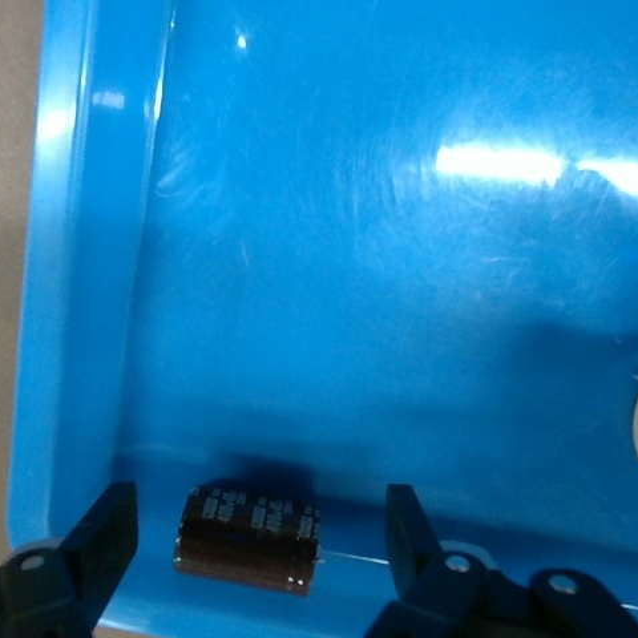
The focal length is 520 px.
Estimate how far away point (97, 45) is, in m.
0.14
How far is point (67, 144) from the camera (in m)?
0.14
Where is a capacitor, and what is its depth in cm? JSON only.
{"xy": [249, 541], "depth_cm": 16.6}
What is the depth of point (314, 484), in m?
0.19
